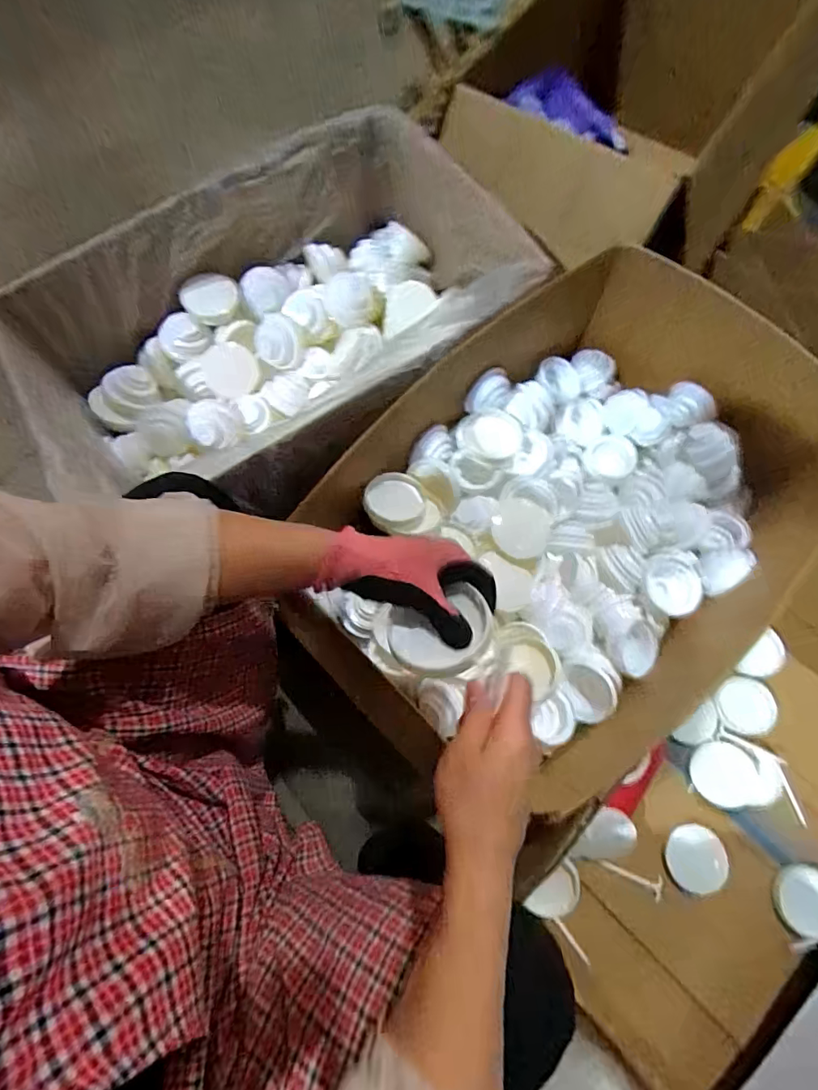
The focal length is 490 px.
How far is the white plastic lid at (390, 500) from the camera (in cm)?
69.8
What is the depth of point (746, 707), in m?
0.778
